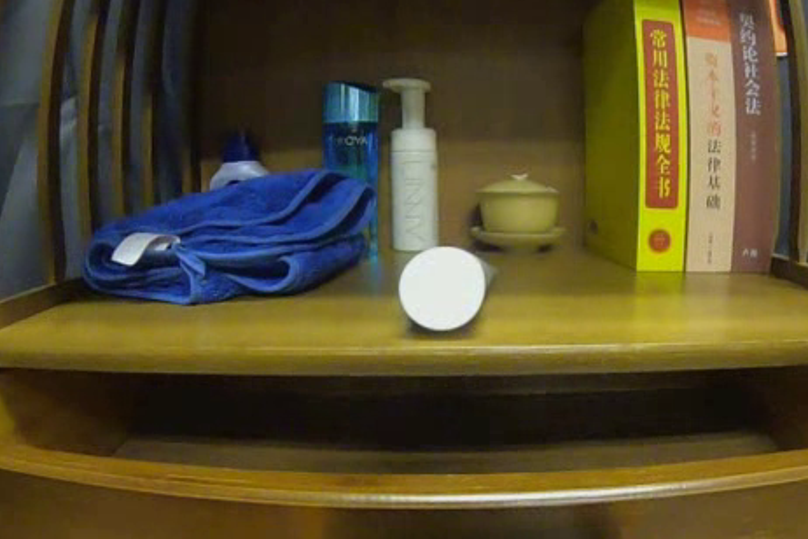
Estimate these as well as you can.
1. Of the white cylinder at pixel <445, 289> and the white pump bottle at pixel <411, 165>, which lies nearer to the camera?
The white cylinder.
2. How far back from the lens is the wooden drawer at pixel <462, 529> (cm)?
Approximately 14.1 cm.
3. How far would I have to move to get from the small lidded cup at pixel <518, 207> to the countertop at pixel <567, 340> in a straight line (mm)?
Approximately 271 mm.
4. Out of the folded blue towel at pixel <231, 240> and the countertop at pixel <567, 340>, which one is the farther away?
The folded blue towel.
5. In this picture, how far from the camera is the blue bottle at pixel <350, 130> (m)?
Approximately 0.458 m.
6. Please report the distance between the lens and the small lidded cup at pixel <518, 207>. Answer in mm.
Approximately 472 mm.
